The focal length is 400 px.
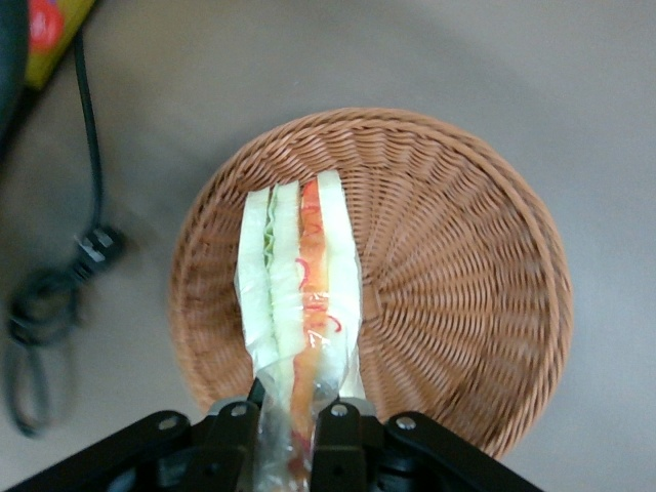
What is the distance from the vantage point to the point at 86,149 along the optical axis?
36.0 cm

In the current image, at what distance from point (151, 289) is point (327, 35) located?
0.890ft

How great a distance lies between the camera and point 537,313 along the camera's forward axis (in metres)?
0.281

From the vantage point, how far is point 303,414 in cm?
12.0

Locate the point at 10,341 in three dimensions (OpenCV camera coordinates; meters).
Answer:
(-0.310, 0.088, 0.384)

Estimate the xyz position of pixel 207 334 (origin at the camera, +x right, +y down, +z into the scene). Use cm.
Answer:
(-10.0, 6.8, 32.3)

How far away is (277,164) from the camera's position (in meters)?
0.303

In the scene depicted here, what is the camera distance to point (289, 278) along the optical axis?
14.7 cm

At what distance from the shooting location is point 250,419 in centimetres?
11.2

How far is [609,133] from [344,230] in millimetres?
272

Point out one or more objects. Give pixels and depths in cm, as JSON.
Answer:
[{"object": "basket", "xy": [461, 288], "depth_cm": 31.4}, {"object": "sandwich", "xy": [300, 282], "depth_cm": 14.6}]

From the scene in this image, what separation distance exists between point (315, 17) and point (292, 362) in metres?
0.302

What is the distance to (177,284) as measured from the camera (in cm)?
30.5

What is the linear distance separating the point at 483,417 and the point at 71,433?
15.14 inches

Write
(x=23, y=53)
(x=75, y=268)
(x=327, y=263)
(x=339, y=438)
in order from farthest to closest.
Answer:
(x=75, y=268) → (x=23, y=53) → (x=327, y=263) → (x=339, y=438)

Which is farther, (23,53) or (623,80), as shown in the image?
(623,80)

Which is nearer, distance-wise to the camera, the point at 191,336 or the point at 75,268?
the point at 191,336

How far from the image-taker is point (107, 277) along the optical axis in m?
0.369
